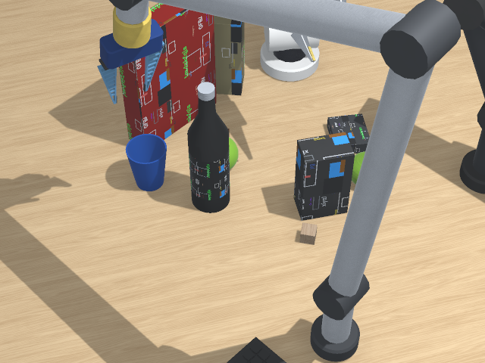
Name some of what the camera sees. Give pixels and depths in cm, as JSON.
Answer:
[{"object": "box", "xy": [323, 175], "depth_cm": 173.1}]

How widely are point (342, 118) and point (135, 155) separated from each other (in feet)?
1.445

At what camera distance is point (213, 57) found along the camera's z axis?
1.927 metres

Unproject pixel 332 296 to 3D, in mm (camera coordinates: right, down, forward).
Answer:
(142, 181, 1483)

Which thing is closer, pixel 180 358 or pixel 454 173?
pixel 180 358

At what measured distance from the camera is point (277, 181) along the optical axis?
1888mm

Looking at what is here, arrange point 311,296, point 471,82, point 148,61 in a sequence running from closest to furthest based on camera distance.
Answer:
point 148,61
point 311,296
point 471,82

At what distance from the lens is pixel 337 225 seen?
1.814 meters

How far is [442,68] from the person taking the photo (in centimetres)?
210.4

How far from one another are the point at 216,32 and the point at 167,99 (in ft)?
0.563

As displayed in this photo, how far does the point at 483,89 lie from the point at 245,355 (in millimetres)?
643

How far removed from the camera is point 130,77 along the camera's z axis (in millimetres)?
1798

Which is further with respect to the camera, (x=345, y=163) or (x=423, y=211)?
(x=423, y=211)

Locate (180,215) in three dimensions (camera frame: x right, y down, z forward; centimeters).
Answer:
(-12.0, 6.7, 183.0)

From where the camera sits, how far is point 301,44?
5.375 feet

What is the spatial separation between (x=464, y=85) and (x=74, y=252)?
0.924 meters

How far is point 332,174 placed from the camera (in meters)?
1.733

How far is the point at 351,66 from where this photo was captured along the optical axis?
2.108 meters
